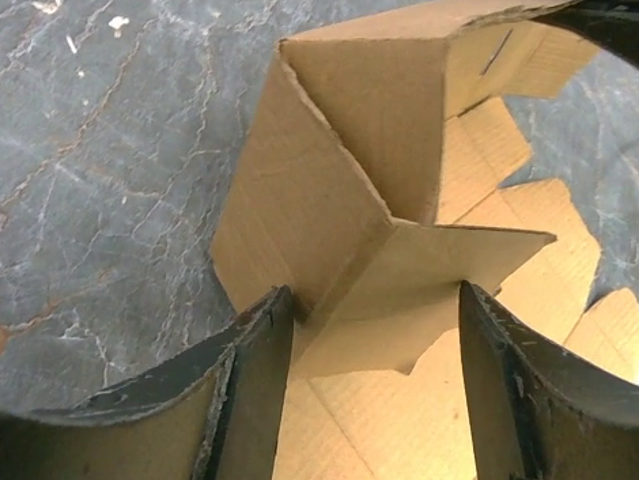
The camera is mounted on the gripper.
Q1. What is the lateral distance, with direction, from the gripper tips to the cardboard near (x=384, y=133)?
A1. Right 0.1in.

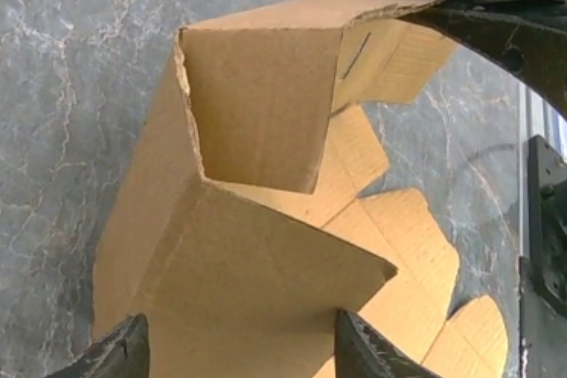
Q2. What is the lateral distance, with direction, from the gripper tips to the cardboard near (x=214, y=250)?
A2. Left 0.2in.

